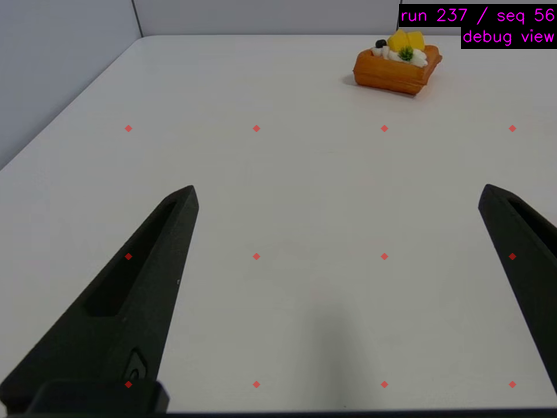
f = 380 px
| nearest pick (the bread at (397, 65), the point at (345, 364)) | The point at (345, 364) |
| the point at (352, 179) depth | 11.8 in |
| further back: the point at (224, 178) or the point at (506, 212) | The point at (224, 178) |
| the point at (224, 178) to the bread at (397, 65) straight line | 9.1 in |
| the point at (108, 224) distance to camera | 11.0 in |
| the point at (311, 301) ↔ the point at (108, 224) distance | 6.2 in |
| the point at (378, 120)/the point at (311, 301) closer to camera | The point at (311, 301) |
